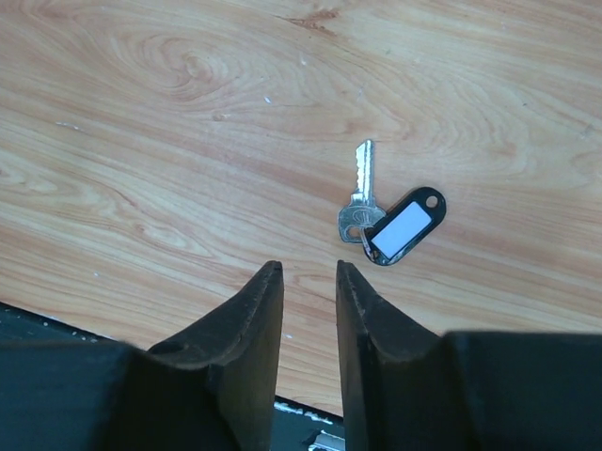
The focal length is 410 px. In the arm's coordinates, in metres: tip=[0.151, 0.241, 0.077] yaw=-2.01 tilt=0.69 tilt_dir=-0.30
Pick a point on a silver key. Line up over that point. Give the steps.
Silver key: pixel (361, 213)
Spot straight below the gripper: (313, 233)
Offset right in the image ≈ 0.025 m
Offset up in the image ≈ 0.012 m
Image right, in the arm's axes = (cos(yaw), sin(yaw)) = (cos(-2.01), sin(-2.01)) = (-0.425, -0.905)
Image up, in the arm's axes = (-sin(yaw), cos(yaw)) = (0.905, -0.425)
Move = offset right · image right + offset up · image up = 0.025 · (-0.425, -0.905) + 0.012 · (0.905, -0.425) = (0.000, -0.028) m
Target = tip + move = (0.151, 0.241) + (0.000, -0.028) = (0.151, 0.213) m
Distance to move = √(0.000² + (-0.028)²) = 0.028 m
Lined up before the move (within 0.02 m)? 0.028 ≥ 0.02, so no
